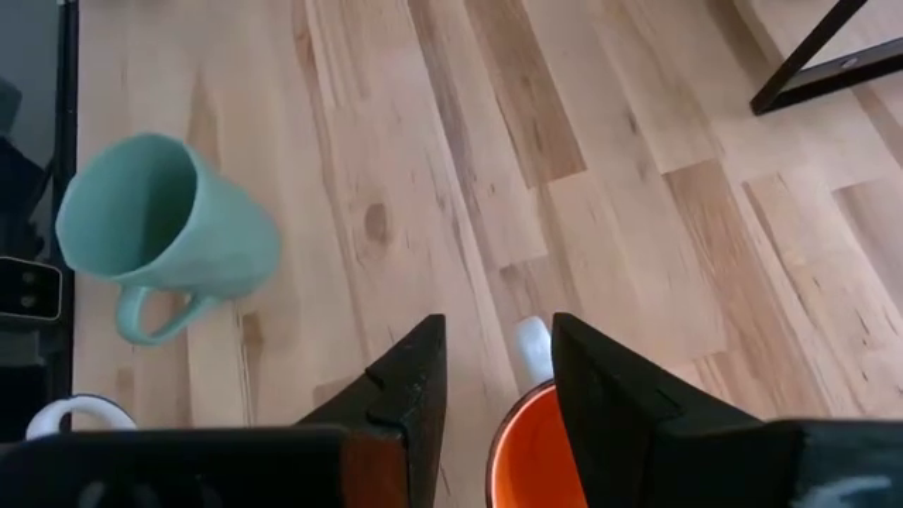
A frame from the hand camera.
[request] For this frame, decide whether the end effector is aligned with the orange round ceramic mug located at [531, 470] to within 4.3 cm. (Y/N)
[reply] N
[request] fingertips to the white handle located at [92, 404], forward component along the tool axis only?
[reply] 12.2 cm forward.
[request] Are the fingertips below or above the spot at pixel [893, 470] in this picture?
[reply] In the picture, the fingertips are above the spot at pixel [893, 470].
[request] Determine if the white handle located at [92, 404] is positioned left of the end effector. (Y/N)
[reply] Y
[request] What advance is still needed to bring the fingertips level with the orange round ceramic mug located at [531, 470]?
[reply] 5.4 cm or so.
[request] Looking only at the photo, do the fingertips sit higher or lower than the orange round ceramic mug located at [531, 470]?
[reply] In the photo, the fingertips appear higher than the orange round ceramic mug located at [531, 470].
